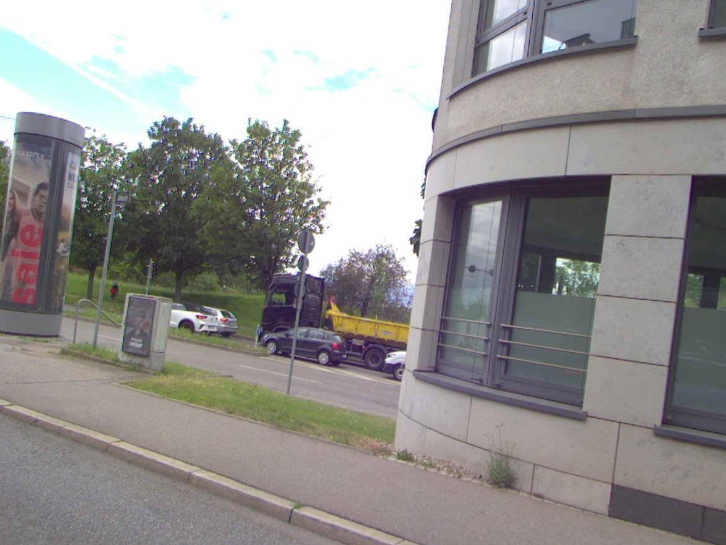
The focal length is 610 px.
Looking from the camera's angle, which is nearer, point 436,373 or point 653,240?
point 653,240

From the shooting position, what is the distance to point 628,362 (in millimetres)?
5105

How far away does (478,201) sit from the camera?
22.0ft

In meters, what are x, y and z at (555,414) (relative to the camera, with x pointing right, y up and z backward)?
(1.69, -1.20, -5.28)

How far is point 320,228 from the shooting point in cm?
3573

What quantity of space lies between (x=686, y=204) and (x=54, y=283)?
1322 centimetres

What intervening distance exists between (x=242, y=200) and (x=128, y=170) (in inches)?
481

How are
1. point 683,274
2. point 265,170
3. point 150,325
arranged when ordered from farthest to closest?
point 265,170, point 150,325, point 683,274

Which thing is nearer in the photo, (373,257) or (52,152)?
(52,152)

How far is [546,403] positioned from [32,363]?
303 inches

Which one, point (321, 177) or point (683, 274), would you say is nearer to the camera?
point (683, 274)

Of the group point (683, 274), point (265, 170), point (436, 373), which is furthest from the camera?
point (265, 170)

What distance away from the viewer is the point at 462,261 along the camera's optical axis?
7.16m

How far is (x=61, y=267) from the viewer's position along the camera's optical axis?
1409cm

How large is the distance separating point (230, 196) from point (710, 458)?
2958cm

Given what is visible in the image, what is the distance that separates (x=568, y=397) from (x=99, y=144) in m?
40.4

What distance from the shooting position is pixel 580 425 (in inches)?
204

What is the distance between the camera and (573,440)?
519cm

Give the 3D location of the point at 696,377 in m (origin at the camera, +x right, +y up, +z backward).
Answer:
(2.75, -0.84, -4.99)

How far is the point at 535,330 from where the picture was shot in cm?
580

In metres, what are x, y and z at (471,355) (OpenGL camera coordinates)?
(1.16, -0.86, -6.48)

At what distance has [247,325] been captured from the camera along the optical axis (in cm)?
4091

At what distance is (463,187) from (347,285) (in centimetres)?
3285
